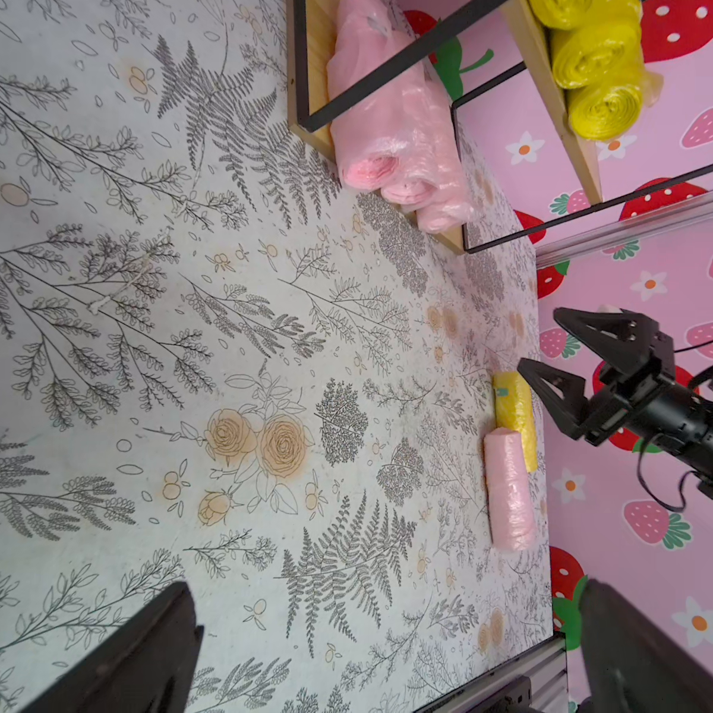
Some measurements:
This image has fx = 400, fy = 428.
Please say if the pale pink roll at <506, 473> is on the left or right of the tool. Right, that's it.
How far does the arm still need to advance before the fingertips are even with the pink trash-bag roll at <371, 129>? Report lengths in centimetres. It's 27.9 centimetres.
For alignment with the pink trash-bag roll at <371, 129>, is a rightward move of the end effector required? no
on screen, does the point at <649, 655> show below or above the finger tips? The point at <649, 655> appears below the finger tips in the image.
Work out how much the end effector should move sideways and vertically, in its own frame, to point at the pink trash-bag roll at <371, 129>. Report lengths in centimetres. Move the gripper 1.8 centimetres left and 10.4 centimetres up.
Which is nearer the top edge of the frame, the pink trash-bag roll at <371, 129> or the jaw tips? The pink trash-bag roll at <371, 129> is nearer the top of the frame than the jaw tips.
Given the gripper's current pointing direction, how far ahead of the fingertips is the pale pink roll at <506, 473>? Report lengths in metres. Around 0.323 metres to go.
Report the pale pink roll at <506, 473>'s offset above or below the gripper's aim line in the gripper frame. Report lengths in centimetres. For the arm to point straight at the pale pink roll at <506, 473>, its up/down shift in the gripper's frame is 24.2 centimetres down.
